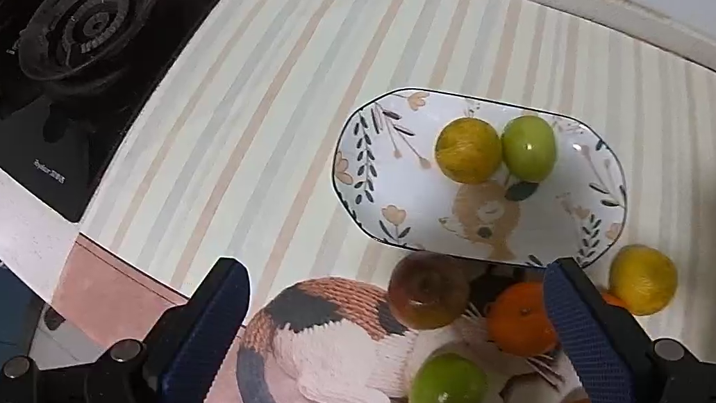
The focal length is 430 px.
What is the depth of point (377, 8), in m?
0.506
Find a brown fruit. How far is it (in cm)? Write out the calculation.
Pixel: (427, 291)
Opposite edges: (387, 291), (469, 291)
Span in pixels = 469 - 387 = 82 px
True span ≈ 6.1 cm
Depth = focal length × true span / span in pixels = 430 × 6.1 / 82 = 32.0 cm
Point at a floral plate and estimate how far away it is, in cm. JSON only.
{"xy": [389, 181], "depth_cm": 39.1}
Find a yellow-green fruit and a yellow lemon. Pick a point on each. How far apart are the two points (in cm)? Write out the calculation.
Yellow-green fruit: pixel (528, 137), depth ≈ 35.9 cm
Yellow lemon: pixel (466, 150), depth ≈ 35.1 cm
Offset in the image plane ≈ 5.8 cm
Depth offset = 35.9 - 35.1 = 0.8 cm
Total distance = √(offset in the image plane² + depth offset²) = √(5.8² + 0.8²) = 5.9 cm
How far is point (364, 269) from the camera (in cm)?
36.0
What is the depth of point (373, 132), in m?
0.408
